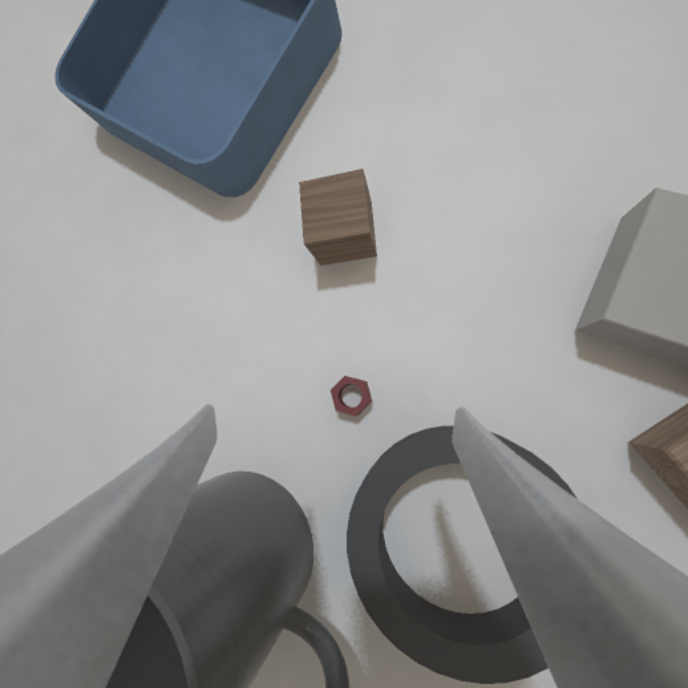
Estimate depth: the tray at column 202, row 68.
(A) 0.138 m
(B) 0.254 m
B
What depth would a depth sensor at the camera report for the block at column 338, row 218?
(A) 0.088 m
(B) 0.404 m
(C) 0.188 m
C
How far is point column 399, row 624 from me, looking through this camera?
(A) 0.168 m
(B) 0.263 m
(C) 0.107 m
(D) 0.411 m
A
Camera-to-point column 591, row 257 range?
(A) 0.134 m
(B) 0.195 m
B
